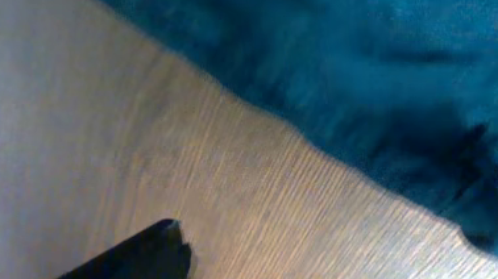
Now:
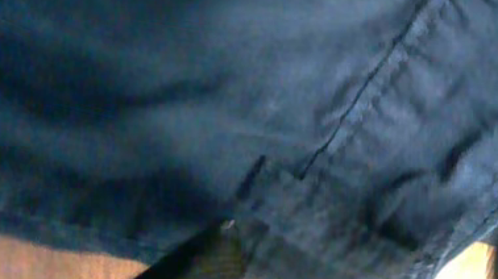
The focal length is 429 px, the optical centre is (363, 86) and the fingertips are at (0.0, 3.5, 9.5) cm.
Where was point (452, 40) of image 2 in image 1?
out of view
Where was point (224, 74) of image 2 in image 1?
[473, 58]
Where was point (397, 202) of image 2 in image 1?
out of view
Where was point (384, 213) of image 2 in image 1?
out of view
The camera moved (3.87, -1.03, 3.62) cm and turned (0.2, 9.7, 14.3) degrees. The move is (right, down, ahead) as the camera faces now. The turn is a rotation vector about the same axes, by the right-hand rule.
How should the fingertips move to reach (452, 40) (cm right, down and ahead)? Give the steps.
Same point in image 1: out of view, so can't triangulate
Depth: about 8.8 cm
Right of the camera = (x - centre x) * depth / focal length = (452 - 363) * 8.8 / 429 = 1.8 cm
Down from the camera = (y - centre y) * depth / focal length = (40 - 86) * 8.8 / 429 = -0.9 cm
Offset = (right, down, depth) - fingertips = (1.8, -0.9, 8.8) - (0.0, 3.5, 9.5) = (1.8, -4.4, -0.7) cm
Between the fingers? no
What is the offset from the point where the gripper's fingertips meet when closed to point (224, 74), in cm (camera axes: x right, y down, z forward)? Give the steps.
Same point in image 1: (473, 58)
Lens distortion: small
Without the rotation = (473, 58) rotated by (-0.2, -9.7, -14.3) degrees = (389, 43)
Parallax in x = 389 - 224 = 165 px
Pixels from centre = 389 - 363 = 26 px
Depth = (focal length * move right - pixels from centre * move ahead) / parallax = (429 * 3.87 - 26 * 3.62) / 165 = (1660.23 - 94.12) / 165 = 1566.11 / 165 = 9.5 cm
Right of the camera = (x - centre x) * depth / focal length = (224 - 363) * 9.5 / 429 = -3.1 cm
Down from the camera = (y - centre y) * depth / focal length = (74 - 86) * 9.5 / 429 = -0.3 cm
Offset = (right, down, depth) - fingertips = (-3.1, -0.3, 9.5) - (0.0, 3.5, 9.5) = (-3.1, -3.8, 0.0) cm
Between the fingers? no
